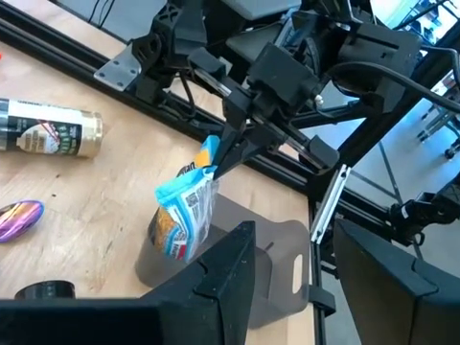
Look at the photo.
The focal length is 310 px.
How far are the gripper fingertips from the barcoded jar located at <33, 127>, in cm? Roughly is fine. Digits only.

37

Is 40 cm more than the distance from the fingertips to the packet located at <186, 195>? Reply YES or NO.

YES

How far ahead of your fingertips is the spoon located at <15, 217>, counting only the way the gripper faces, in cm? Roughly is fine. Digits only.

18

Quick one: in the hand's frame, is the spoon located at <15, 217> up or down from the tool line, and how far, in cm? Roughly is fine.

down: 9

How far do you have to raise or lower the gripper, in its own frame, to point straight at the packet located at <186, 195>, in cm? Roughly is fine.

down: 6

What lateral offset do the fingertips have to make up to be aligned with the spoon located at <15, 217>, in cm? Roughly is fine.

left: 26

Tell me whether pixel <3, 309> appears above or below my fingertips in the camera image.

below

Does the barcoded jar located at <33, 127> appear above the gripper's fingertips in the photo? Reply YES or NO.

YES

